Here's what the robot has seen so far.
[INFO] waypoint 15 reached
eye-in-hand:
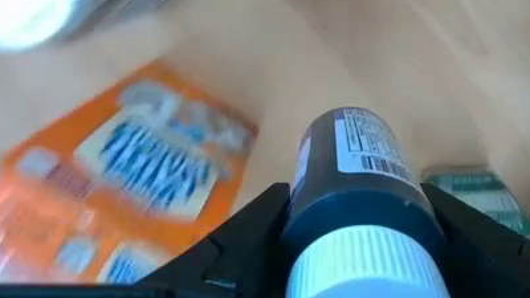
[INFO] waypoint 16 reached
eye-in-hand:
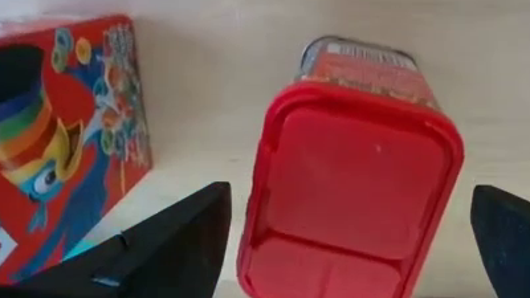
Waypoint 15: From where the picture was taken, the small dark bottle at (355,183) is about 8.0 centimetres away.
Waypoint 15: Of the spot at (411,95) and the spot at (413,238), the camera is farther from the spot at (411,95).
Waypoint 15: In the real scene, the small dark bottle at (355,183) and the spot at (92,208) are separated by 9.5 centimetres, point to point.
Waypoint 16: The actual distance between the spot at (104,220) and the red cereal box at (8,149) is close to 10.9 centimetres.
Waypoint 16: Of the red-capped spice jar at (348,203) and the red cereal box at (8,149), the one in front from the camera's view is the red-capped spice jar.
